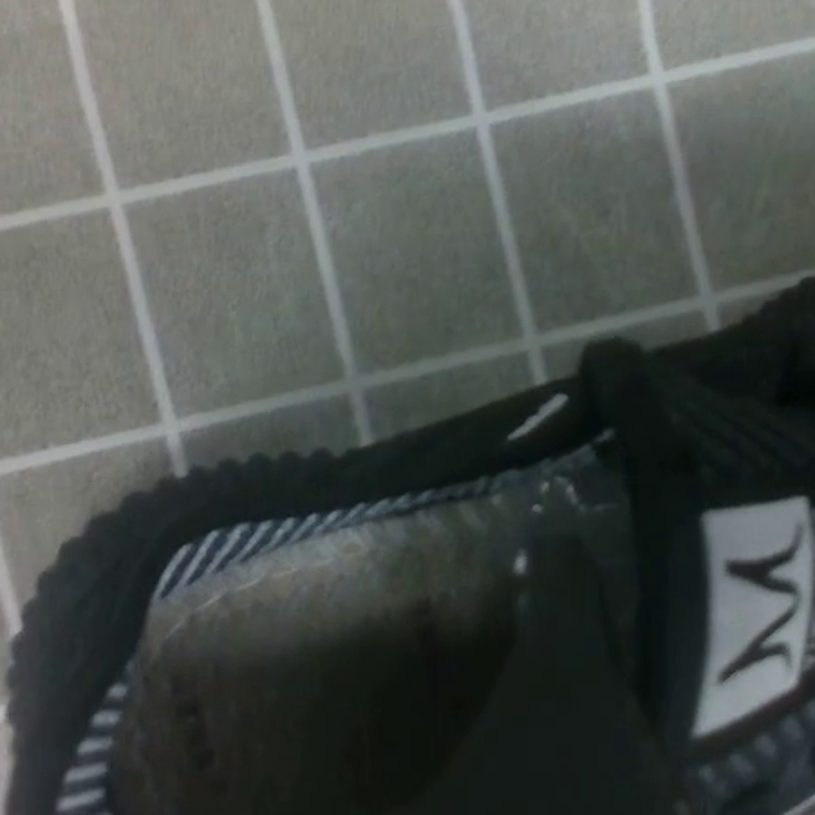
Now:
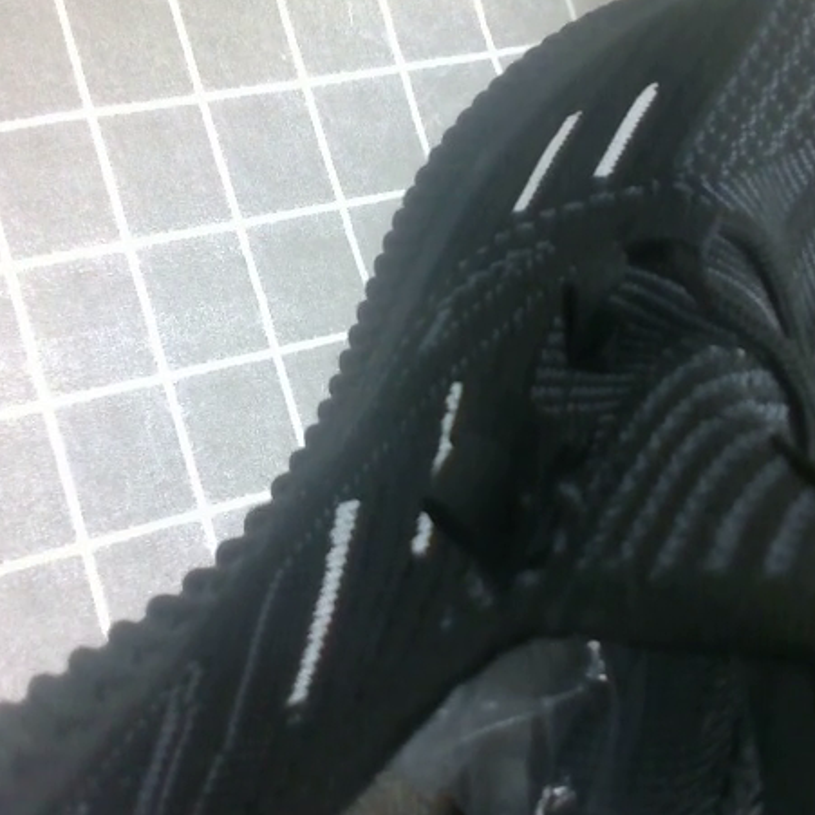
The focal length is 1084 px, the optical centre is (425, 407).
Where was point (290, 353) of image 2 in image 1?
[504, 122]
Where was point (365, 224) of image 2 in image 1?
out of view
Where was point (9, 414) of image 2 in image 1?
[58, 213]
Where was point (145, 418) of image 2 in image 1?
[266, 228]
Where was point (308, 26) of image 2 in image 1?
out of view
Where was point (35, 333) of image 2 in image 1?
[97, 81]
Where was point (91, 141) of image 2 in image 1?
out of view
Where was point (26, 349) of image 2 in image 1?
[82, 108]
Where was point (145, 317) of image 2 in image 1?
[270, 56]
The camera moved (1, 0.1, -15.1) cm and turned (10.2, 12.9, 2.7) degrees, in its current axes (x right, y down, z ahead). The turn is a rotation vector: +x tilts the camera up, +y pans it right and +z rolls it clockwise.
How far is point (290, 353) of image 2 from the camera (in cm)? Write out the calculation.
Same point in image 1: (504, 122)
Lens distortion: small
Without the rotation = (504, 122) rotated by (-10.2, -12.9, -2.7) degrees = (250, 322)
Disparity in x = 250 − 290 = -40 px
Pixels from centre = 250 − 425 = -175 px
Depth = (focal length × move right − pixels from centre × move ahead) / disparity = (1084 × 1 − (-175) × (-15.1)) / (-40) = (1084 − 2642.5) / (-40) = -1558.5 / (-40) = 39.0 cm
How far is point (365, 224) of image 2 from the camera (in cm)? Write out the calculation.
Same point in image 1: out of view, so can't triangulate
Depth by eye ≈ 40.6 cm
